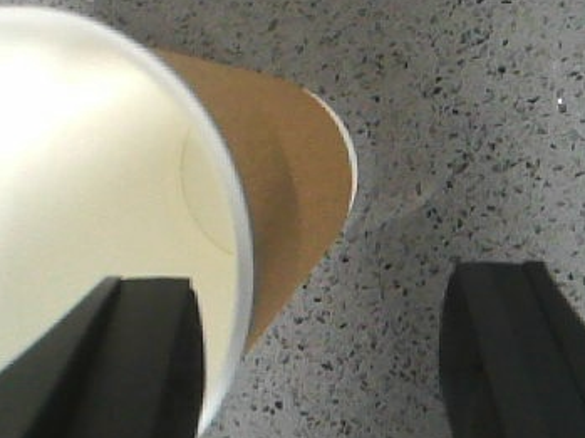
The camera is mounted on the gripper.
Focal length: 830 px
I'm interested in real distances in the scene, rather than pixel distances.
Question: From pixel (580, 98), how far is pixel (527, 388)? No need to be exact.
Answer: 166 millimeters.

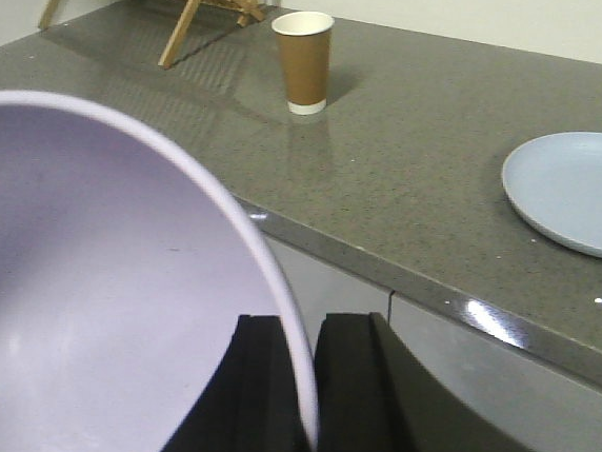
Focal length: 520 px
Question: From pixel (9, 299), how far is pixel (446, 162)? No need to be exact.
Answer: 600 millimeters.

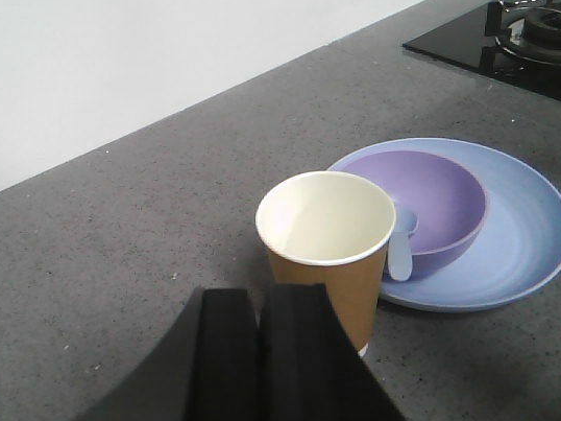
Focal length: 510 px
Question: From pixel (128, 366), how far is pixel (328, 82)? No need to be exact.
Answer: 483 millimeters.

